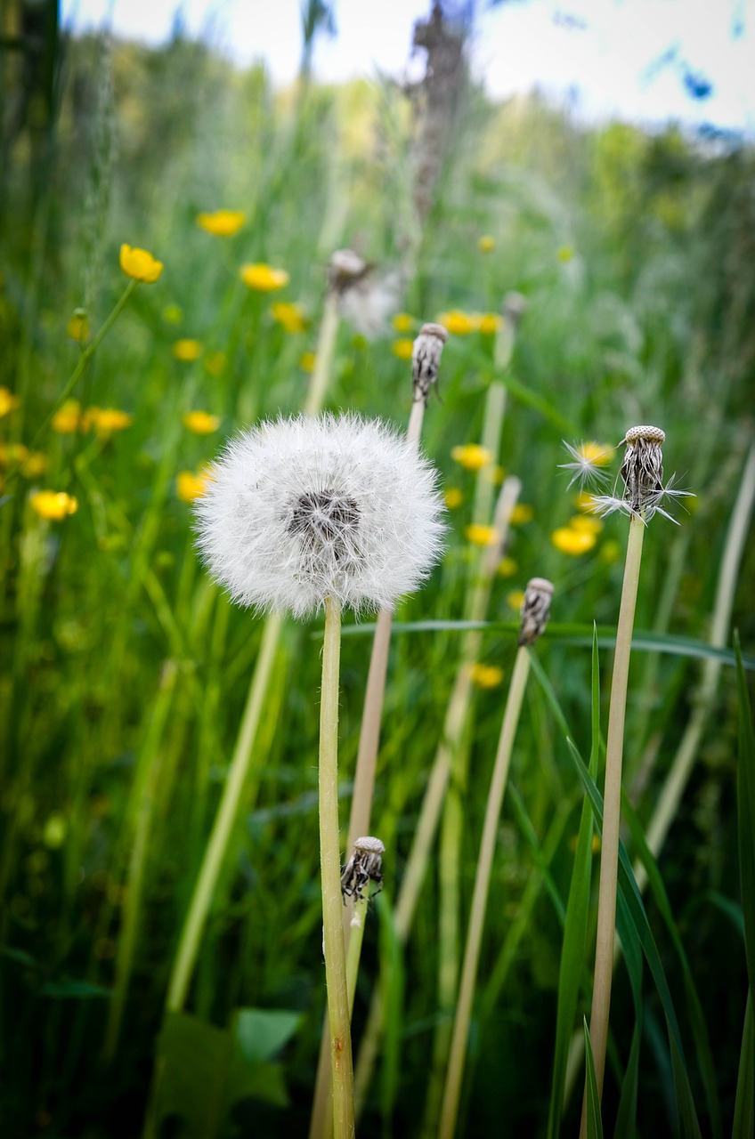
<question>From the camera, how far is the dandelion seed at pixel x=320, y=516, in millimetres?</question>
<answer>199 mm.</answer>
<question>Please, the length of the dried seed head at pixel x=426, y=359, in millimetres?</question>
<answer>18 mm.</answer>
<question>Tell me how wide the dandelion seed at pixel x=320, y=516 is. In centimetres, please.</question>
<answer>5.0 cm.</answer>
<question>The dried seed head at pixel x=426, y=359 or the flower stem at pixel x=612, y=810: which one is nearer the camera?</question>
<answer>The flower stem.</answer>
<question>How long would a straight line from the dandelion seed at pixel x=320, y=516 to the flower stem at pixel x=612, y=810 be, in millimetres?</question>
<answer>79 mm.</answer>
